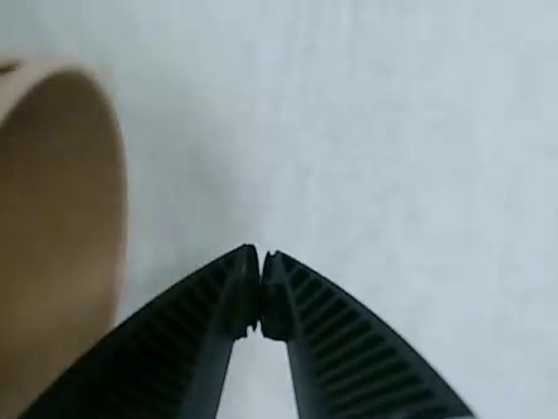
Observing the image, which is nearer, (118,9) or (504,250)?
(118,9)

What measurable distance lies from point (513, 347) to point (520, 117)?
0.067 metres

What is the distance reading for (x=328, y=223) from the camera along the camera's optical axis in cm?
15.4

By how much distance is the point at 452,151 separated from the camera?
155 millimetres

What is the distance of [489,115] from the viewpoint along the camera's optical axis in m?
0.155

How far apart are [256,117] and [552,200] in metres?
0.087

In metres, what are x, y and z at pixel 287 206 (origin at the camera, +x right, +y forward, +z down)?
(0.002, 0.151, -0.001)

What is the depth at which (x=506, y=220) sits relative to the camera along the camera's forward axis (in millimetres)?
162

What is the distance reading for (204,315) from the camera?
0.358 feet

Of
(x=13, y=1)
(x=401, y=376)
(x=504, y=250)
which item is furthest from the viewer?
(x=504, y=250)

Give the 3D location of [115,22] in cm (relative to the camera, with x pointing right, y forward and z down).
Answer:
(-4.0, 14.0, -4.6)

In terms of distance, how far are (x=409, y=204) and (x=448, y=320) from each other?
0.037 metres

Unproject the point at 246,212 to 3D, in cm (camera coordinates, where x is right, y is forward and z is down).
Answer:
(-0.9, 14.9, 0.1)

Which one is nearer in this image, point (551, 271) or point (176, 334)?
point (176, 334)

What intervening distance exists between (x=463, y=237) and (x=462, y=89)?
41 millimetres

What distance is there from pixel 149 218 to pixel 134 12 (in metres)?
0.051

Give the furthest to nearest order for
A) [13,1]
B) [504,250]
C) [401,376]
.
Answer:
1. [504,250]
2. [13,1]
3. [401,376]

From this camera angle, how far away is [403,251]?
15.9cm

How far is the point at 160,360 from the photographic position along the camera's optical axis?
9.8 centimetres

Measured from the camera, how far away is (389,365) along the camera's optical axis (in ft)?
0.315

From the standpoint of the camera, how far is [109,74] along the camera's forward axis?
0.463ft

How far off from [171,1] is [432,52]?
68 millimetres

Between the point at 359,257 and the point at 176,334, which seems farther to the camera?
the point at 359,257
